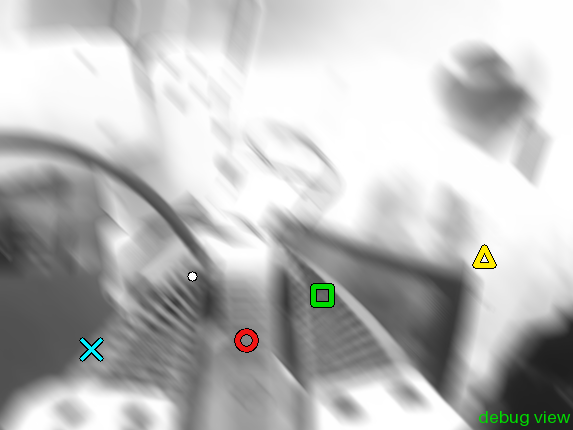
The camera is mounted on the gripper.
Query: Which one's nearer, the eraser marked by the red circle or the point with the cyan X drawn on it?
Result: The eraser marked by the red circle.
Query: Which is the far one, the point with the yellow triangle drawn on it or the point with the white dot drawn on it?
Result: The point with the yellow triangle drawn on it.
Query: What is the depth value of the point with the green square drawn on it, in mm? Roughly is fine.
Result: 114 mm.
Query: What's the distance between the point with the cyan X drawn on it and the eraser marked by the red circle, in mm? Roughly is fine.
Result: 405 mm.
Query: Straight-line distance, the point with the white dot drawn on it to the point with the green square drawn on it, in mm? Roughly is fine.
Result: 40 mm.
